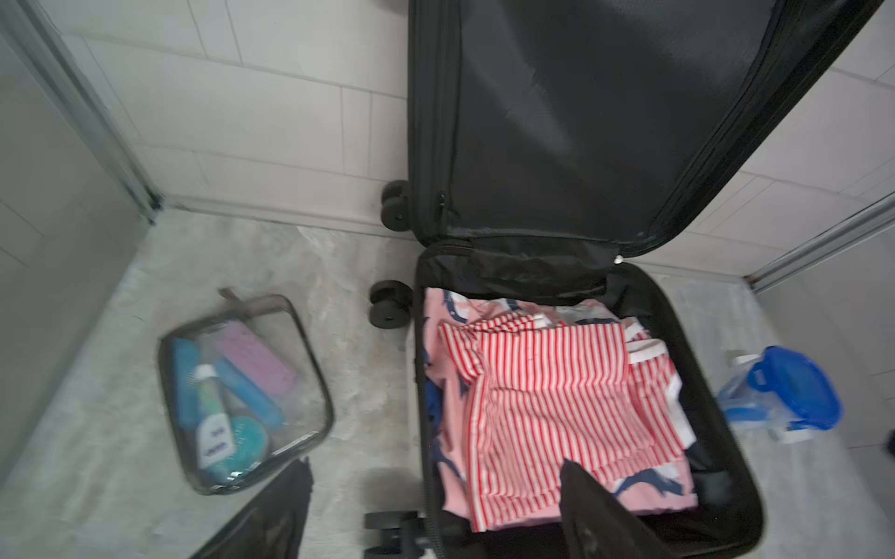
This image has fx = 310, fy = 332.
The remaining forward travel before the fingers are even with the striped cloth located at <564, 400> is twenty-one centimetres.
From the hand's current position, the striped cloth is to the right.
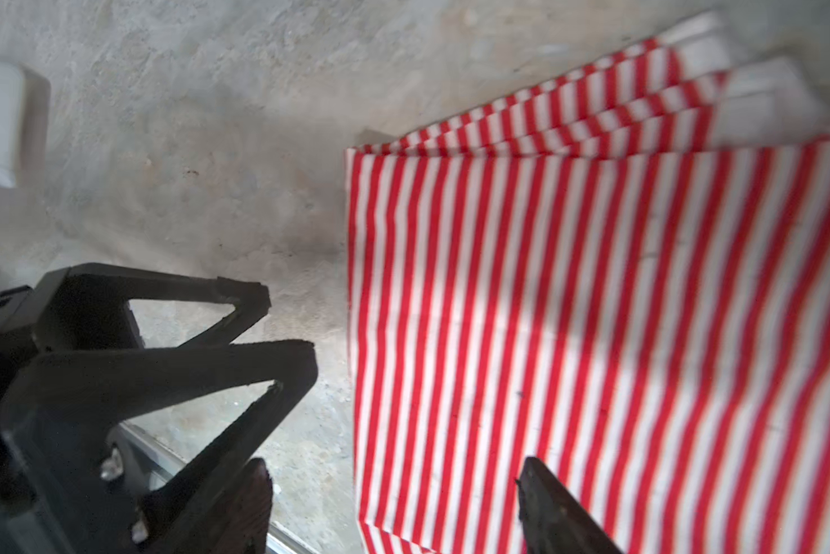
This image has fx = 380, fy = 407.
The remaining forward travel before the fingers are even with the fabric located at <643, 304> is six centimetres.
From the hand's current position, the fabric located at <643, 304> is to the right.
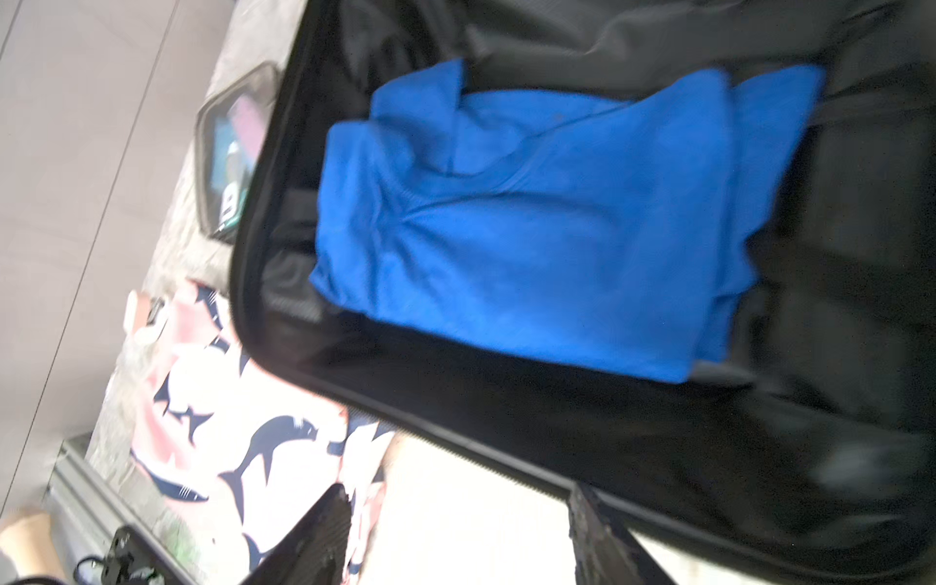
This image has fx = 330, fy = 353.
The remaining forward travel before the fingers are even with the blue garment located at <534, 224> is sixteen centimetres.
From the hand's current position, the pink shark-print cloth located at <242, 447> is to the left.
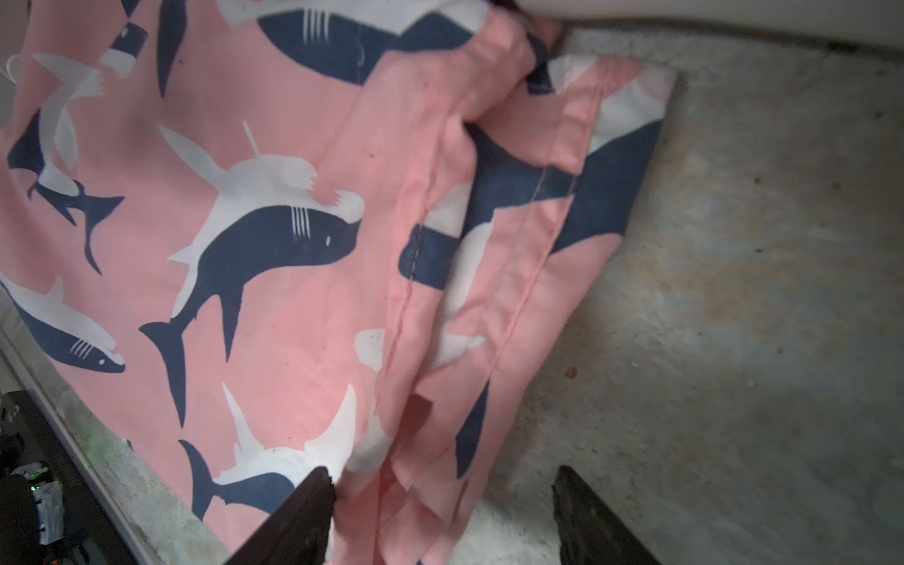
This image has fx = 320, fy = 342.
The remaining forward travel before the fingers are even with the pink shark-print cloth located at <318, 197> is six centimetres.
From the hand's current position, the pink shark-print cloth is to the left.
